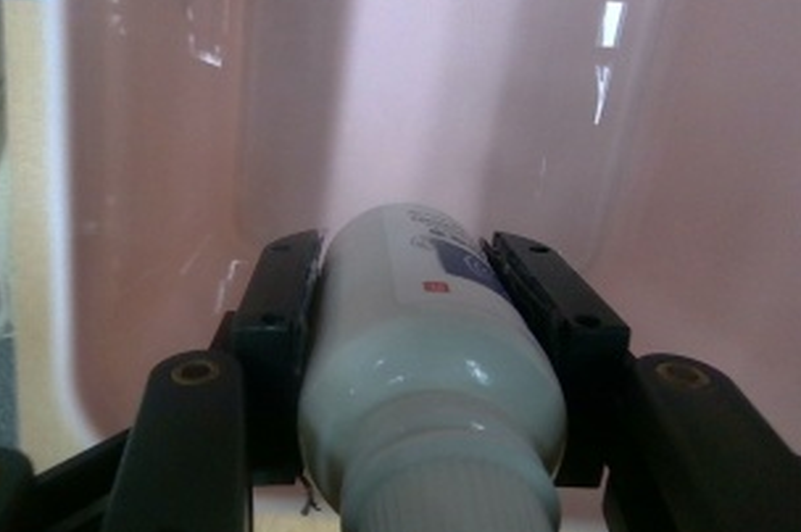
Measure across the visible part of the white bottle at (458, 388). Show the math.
True size ≈ 3.1 cm
Opposite edges: (304, 388), (557, 388)
Size in the image = 557 − 304 = 253 px
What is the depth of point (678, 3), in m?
0.198
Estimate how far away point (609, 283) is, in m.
0.231
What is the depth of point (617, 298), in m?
0.234
